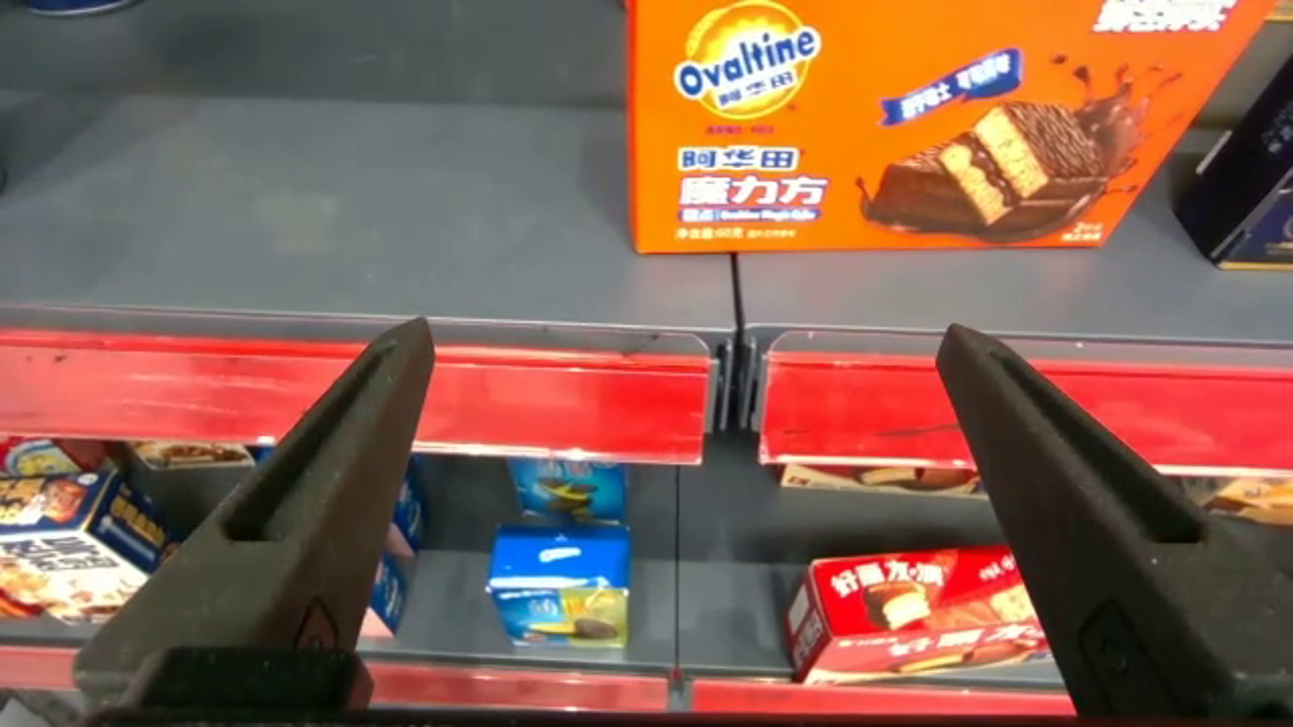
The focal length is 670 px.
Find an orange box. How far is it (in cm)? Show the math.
Location: (918, 122)
Edge pixels: (633, 126), (1186, 126)
Span in the image = 1186 - 633 = 553 px
Real span: about 18.9 cm
Depth = focal length * real span / span in the image = 670 * 18.9 / 553 = 22.9 cm
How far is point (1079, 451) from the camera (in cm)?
9.2
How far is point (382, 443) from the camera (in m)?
0.098
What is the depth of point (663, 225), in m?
0.252
